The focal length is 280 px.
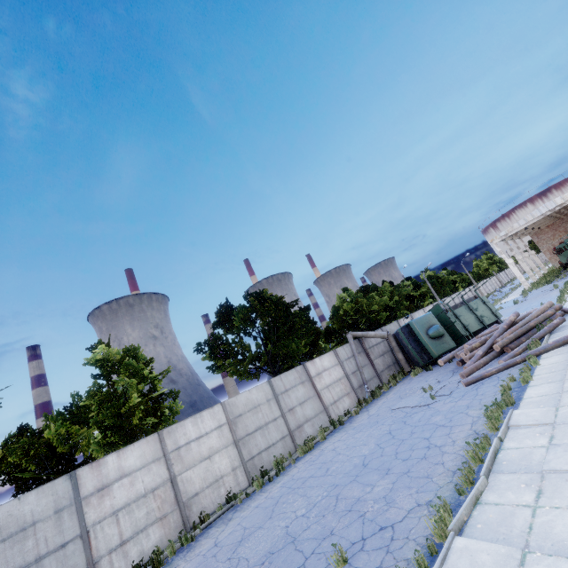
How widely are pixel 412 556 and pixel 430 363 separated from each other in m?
17.8

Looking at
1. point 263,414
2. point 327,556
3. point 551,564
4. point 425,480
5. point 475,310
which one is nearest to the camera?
point 551,564

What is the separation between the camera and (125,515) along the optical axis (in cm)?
991

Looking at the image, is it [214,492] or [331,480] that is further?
[214,492]

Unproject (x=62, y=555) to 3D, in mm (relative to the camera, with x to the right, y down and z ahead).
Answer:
(-6804, 8331, 8727)

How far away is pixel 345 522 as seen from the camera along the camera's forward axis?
22.4 feet

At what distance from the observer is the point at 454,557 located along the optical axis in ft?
14.7

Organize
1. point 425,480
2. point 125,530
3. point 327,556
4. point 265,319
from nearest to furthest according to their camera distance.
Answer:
point 327,556, point 425,480, point 125,530, point 265,319

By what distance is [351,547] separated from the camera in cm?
591

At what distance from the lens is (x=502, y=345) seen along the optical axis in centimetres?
1418

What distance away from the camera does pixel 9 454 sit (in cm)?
1180

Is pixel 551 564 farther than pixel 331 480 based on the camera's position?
No

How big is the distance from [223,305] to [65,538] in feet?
46.5

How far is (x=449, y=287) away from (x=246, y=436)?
195 ft

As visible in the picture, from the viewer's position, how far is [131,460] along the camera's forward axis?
10.7m

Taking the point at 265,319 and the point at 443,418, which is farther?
the point at 265,319

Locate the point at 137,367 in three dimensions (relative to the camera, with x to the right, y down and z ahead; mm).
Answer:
(-6885, 3931, 13312)

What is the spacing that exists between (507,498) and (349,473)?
5.01 meters

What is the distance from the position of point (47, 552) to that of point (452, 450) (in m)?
12.3

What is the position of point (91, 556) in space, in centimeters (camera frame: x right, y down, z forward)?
(-609, 863, 901)

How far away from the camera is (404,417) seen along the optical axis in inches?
477

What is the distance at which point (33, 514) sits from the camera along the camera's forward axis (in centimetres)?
880

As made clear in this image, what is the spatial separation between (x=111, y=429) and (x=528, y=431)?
13829mm
